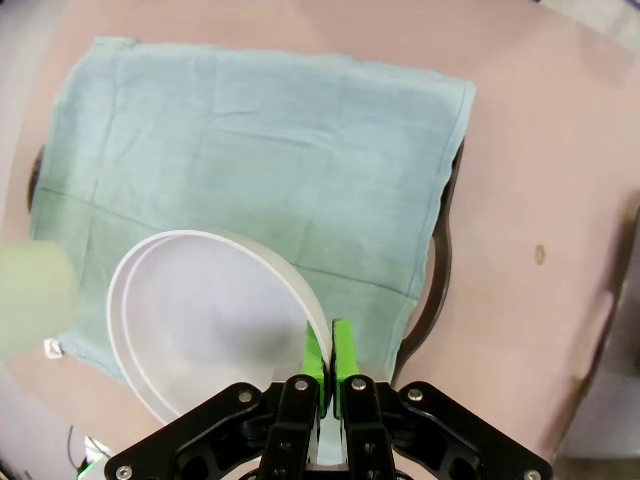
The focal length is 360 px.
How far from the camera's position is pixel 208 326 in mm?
171

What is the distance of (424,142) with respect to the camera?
25.5 centimetres

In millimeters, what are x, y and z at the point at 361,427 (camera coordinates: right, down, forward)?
(10, 47, 87)

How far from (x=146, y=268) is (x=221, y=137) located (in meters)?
0.167

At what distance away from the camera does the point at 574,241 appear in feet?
0.853

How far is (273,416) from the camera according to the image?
0.097 m

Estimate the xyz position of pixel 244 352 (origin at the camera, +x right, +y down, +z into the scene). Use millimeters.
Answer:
(-40, 52, 173)

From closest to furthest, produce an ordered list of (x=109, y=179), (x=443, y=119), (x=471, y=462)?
(x=471, y=462)
(x=443, y=119)
(x=109, y=179)

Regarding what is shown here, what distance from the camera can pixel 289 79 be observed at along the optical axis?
0.268 metres

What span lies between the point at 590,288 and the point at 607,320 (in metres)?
0.040

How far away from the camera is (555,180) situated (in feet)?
0.852

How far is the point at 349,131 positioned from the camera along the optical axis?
269 mm

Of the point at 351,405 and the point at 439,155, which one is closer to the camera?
the point at 351,405

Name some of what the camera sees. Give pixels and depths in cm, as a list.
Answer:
- dark covered tray (440,251): 24.9 cm

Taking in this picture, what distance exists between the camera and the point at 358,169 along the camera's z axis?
272 mm

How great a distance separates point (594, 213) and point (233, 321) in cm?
30.0

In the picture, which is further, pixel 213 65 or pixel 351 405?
pixel 213 65

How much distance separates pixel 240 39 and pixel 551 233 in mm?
324
